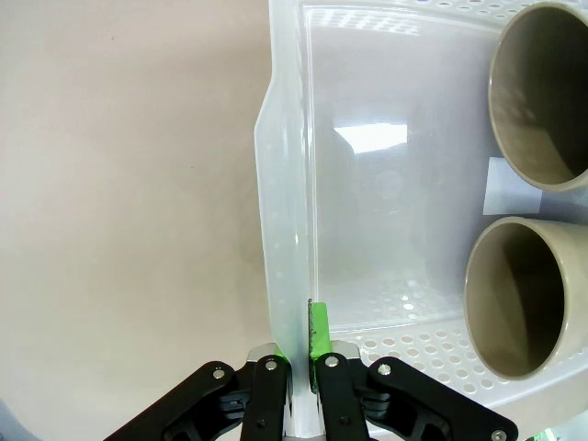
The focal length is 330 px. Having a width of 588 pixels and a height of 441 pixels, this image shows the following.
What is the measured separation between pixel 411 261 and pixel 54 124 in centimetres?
23.5

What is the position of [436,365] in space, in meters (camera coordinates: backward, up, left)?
(-0.179, -0.085, -0.088)

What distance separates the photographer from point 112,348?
0.739 feet

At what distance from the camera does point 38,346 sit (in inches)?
9.14

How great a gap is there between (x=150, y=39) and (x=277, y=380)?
17.2 centimetres

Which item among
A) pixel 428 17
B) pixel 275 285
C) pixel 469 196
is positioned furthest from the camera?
pixel 469 196

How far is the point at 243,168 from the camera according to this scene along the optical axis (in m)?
0.17

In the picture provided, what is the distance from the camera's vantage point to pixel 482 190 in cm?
17.2

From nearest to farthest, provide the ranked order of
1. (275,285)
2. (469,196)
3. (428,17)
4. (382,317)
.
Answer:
(275,285) < (428,17) < (469,196) < (382,317)

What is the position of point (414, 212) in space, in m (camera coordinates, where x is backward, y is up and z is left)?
(-0.177, 0.007, -0.067)

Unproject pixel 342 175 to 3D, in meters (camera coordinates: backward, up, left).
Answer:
(-0.170, 0.026, -0.025)

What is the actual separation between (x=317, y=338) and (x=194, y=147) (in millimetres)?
118

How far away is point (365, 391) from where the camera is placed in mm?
90

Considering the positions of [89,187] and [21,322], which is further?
[21,322]

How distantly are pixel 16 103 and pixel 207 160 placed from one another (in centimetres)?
14.9

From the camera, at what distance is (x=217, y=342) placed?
21.8 cm

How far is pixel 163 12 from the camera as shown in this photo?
143mm

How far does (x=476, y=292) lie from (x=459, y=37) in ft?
0.48

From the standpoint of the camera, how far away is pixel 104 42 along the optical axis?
147mm

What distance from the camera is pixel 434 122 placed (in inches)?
6.30

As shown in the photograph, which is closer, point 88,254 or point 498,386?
point 498,386

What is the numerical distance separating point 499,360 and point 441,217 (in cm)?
8.9

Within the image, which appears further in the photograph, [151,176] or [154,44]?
[151,176]
